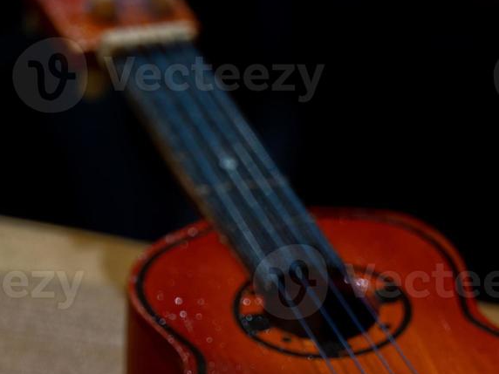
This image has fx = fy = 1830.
Q: I'm wondering whether the fretboard @ [217, 154] is less wide than 1.6 cm.
A: Yes
B: No
A: B: No
Q: What distance separates the guitar string @ [332, 283] from the camera?
A: 67 cm
B: 113 cm
A: A: 67 cm
Q: Looking at this picture, how long is the sound hole @ [321, 329]?
A: 4 cm
B: 2 cm
C: 6 cm
D: 1 cm
A: C: 6 cm
